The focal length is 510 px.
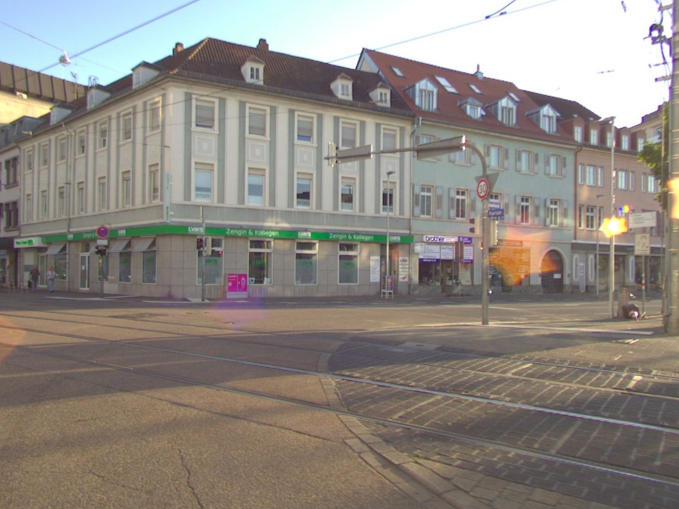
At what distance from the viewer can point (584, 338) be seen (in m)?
11.0

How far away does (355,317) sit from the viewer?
16884mm

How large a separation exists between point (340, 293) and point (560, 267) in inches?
770

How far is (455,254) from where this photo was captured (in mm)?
34782

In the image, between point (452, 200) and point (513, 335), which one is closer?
point (513, 335)

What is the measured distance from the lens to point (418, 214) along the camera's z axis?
3331 centimetres

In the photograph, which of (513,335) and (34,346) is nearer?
(34,346)

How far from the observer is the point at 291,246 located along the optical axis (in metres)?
29.1

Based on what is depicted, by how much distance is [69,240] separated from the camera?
3222 centimetres

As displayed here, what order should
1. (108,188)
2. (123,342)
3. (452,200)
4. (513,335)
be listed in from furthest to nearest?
(452,200)
(108,188)
(513,335)
(123,342)

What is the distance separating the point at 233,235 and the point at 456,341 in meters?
18.5

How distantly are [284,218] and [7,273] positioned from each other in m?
26.2

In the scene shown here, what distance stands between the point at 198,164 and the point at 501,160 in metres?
21.6

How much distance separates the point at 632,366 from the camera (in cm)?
817

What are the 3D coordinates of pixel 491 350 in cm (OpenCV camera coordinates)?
(277, 171, 948)

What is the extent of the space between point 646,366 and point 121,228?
27231 mm

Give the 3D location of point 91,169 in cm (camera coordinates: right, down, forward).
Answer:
(-1559, -520, 3156)

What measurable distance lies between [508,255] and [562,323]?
21610mm

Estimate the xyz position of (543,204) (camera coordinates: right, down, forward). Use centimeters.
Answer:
(1514, -363, 3881)

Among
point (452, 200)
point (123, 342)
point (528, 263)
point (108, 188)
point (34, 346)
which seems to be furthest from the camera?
point (528, 263)

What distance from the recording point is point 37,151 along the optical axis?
37010 millimetres

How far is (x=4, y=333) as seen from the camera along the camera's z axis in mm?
10920
